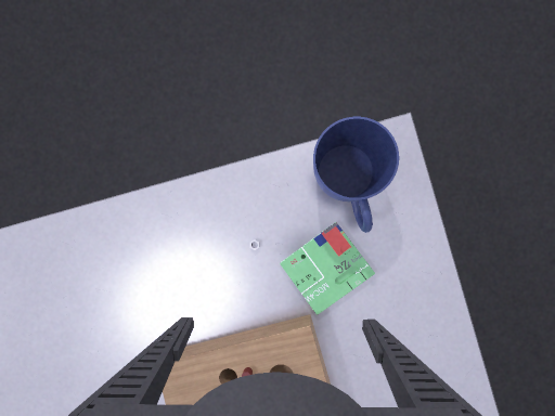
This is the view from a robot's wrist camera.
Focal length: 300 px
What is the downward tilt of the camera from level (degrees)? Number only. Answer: 83
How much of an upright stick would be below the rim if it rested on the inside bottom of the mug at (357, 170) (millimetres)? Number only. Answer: 92
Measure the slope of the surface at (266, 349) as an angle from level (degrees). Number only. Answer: 0
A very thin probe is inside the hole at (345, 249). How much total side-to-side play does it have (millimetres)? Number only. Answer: 12
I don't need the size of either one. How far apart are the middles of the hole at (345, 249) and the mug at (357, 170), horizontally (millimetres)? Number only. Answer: 103
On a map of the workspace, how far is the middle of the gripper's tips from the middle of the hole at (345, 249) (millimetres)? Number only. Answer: 62
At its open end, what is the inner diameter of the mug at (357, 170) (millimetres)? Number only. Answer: 83
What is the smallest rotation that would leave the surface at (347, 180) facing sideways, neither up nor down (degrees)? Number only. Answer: 90
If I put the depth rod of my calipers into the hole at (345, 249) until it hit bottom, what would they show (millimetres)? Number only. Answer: 3
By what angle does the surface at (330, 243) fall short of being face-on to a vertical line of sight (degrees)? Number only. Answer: 0
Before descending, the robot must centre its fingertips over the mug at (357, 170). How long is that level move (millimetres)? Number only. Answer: 131
